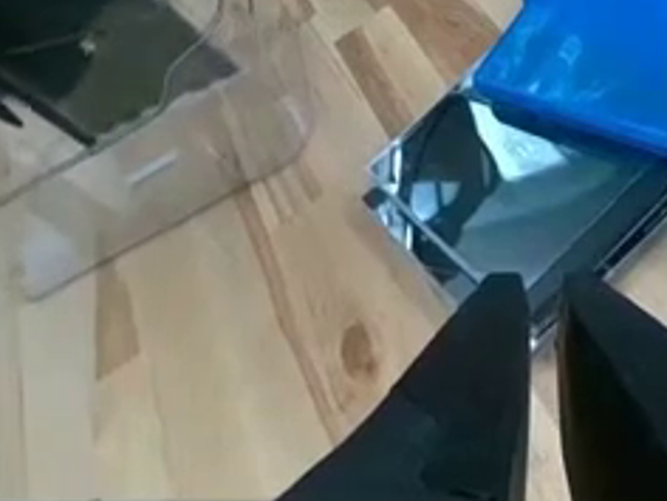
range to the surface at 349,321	46.7 centimeters
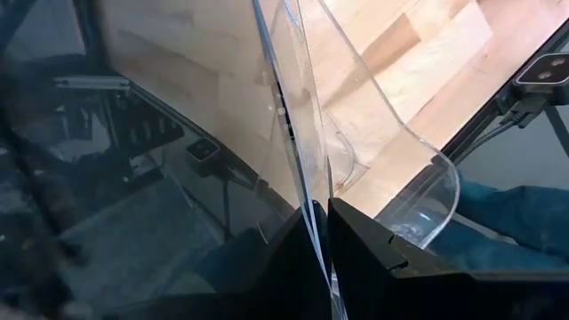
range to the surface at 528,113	27.4 centimeters
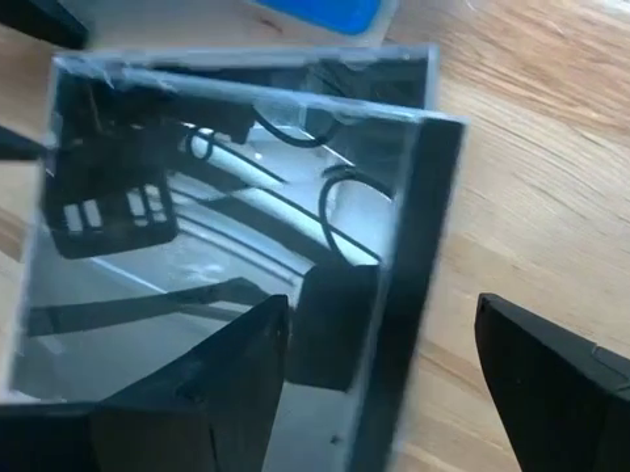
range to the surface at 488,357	9.1 centimeters
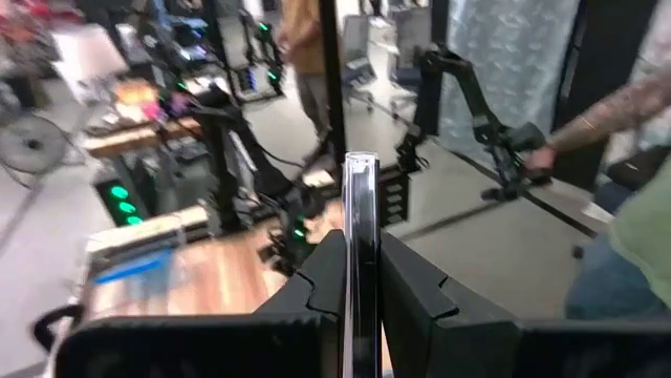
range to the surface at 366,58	376.8 centimeters
